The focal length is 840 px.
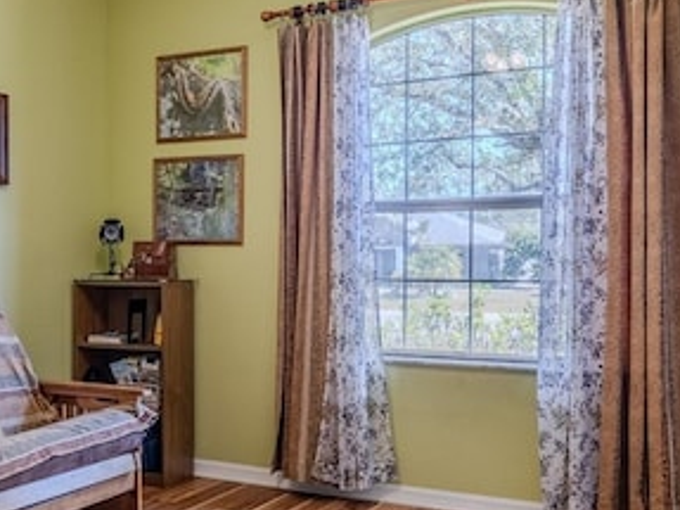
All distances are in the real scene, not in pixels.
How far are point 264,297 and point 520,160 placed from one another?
142cm

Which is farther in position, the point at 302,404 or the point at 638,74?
the point at 302,404

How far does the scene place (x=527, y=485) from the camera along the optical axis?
3682 millimetres

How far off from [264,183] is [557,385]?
5.73 feet

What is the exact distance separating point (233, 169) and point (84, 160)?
33.8 inches

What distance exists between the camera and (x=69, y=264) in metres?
4.43

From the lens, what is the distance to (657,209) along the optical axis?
10.9 feet

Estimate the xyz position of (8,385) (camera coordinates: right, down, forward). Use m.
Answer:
(-1.43, 0.56, 3.54)

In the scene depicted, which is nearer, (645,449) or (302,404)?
(645,449)

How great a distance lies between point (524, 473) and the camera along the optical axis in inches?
145

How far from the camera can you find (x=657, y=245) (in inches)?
131

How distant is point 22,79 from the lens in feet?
13.6

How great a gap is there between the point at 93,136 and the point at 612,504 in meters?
3.18

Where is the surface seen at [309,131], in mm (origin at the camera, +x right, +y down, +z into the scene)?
(-150, -575, 4005)

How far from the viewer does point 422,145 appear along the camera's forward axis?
4.00 meters

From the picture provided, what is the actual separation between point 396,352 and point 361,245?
1.77 feet

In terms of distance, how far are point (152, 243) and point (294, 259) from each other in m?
0.87

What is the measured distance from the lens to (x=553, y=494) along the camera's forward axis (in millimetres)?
3491

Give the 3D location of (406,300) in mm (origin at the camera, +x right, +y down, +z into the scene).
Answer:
(311, 219, 4023)

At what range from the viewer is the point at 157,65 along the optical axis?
458 cm
